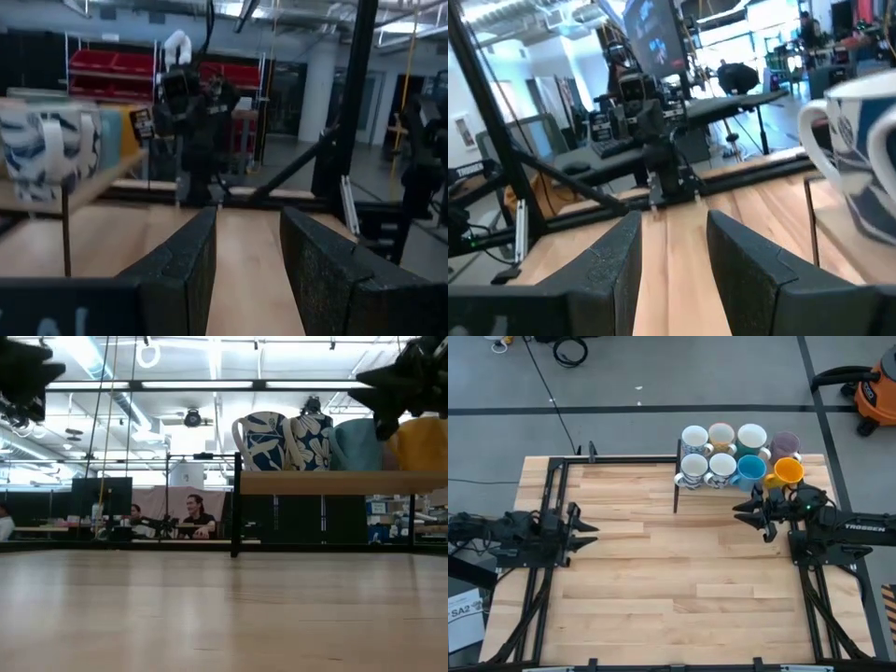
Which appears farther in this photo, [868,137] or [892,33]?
[892,33]

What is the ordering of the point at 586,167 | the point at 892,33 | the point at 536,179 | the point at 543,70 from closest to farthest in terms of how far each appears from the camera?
the point at 536,179, the point at 586,167, the point at 892,33, the point at 543,70

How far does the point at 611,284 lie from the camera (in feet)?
0.187

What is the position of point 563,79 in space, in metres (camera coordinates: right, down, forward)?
(-1.928, -1.560, 5.193)

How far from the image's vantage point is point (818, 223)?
0.907 feet

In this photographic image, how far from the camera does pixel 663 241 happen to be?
1.921 ft

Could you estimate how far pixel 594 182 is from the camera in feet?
3.305

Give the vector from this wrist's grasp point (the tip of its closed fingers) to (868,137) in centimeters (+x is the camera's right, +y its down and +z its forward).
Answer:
(11.3, -3.7, 7.6)

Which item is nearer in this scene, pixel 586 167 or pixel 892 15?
pixel 586 167

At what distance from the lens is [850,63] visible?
4173 mm

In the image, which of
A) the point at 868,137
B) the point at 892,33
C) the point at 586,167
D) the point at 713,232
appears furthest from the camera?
the point at 892,33

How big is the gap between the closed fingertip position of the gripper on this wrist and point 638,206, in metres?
0.651

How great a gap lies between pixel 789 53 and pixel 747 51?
2.072ft

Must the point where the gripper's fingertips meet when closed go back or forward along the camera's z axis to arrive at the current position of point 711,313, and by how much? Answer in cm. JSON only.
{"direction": "forward", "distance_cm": 28.0}

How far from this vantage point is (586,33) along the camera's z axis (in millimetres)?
5147

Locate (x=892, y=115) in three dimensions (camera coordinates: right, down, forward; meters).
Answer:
(0.113, -0.027, 0.164)

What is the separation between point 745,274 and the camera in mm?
76

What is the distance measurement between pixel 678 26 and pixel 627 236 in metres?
1.087

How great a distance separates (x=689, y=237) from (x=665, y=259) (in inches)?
2.82

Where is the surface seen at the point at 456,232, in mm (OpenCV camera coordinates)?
(-582, 175, 761)

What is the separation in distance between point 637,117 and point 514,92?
5212mm

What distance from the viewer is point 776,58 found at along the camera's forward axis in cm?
482.7

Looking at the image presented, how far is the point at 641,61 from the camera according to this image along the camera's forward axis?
1429 millimetres

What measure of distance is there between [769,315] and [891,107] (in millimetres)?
159

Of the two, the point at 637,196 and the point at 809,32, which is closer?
the point at 637,196

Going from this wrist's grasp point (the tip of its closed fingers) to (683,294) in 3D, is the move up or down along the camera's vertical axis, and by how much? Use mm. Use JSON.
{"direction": "down", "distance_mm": 163}

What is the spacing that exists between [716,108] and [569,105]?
4704 millimetres
